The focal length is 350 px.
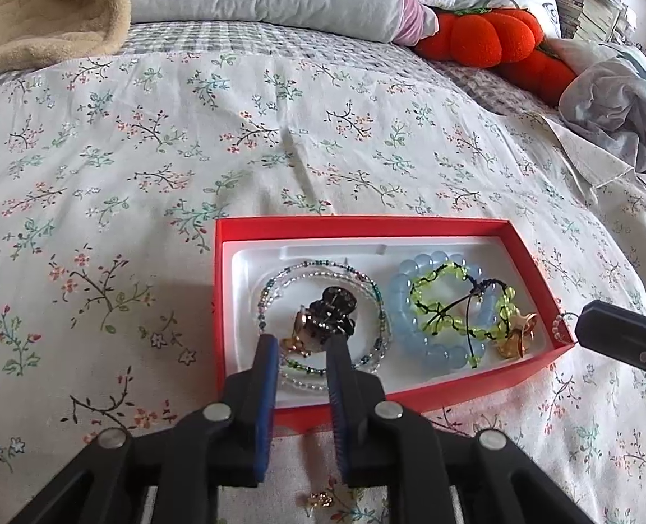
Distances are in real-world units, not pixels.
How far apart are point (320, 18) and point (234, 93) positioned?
0.36m

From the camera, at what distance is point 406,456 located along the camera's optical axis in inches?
2.46

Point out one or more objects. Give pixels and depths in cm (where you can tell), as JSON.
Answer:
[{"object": "red box", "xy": [254, 244], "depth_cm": 16.6}, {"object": "lime green beaded cord", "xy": [450, 294]}, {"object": "floral bedspread", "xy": [91, 188], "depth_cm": 22.5}, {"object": "chunky pale blue bead bracelet", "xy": [405, 322]}, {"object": "fine seed-bead strand", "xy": [321, 272]}]

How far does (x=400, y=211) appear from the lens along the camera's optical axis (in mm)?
264

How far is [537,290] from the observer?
0.17 m

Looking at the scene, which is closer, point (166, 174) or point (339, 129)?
point (166, 174)

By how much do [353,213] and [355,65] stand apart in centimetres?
27.9

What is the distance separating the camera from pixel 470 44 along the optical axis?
598mm

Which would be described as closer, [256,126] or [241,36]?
[256,126]

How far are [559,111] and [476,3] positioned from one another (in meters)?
0.34

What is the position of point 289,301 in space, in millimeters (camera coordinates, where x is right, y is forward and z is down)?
(-16, 161, 19)

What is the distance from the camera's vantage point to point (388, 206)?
26.5cm

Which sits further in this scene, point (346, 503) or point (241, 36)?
point (241, 36)

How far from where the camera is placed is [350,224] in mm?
174

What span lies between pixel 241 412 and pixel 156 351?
0.343 ft

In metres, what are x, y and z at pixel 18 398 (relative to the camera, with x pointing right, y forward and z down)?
(-0.154, 0.114, 0.071)

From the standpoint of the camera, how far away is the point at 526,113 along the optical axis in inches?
18.51

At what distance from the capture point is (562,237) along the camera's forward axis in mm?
307
